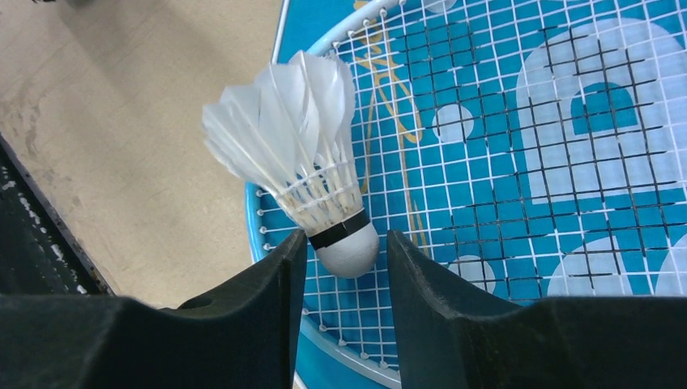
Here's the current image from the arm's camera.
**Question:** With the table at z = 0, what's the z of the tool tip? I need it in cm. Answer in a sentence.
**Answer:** The tool tip's height over the table is 3.4 cm.

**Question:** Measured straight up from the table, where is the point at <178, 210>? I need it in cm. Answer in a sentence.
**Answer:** The point at <178, 210> is 0.0 cm above the table.

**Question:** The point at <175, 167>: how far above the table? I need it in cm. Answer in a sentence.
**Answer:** Measured up from the table, the point at <175, 167> is at 0.0 cm.

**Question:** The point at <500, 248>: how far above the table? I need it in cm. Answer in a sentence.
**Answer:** The point at <500, 248> is 2.0 cm above the table.

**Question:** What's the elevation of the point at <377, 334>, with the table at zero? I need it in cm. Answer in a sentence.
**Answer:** The point at <377, 334> is 2.3 cm above the table.

